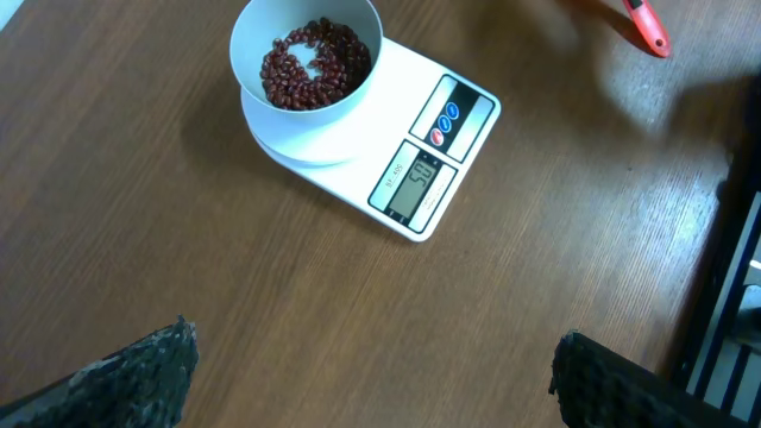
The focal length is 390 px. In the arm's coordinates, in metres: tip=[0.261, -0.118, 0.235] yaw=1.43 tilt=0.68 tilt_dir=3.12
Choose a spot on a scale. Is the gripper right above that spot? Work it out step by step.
Scale: pixel (404, 155)
Going straight down, the gripper lands at: (405, 313)
Error right in the picture ≈ 0.001 m
Error up in the picture ≈ 0.136 m
Picture right, in the arm's axes = (cos(yaw), sin(yaw)) = (cos(1.43), sin(1.43)) = (0.140, 0.990)
Picture up, in the arm's axes = (-sin(yaw), cos(yaw)) = (-0.990, 0.140)
Move = error right × picture right + error up × picture up = 0.001 × (0.140, 0.990) + 0.136 × (-0.990, 0.140) = (-0.135, 0.020) m
Target = tip + move = (0.261, -0.118) + (-0.135, 0.020) = (0.126, -0.098) m
Length of the move = √((-0.135)² + 0.020²) = 0.136 m
Lined up (within 0.02 m)? 0.136 ≥ 0.02, so no
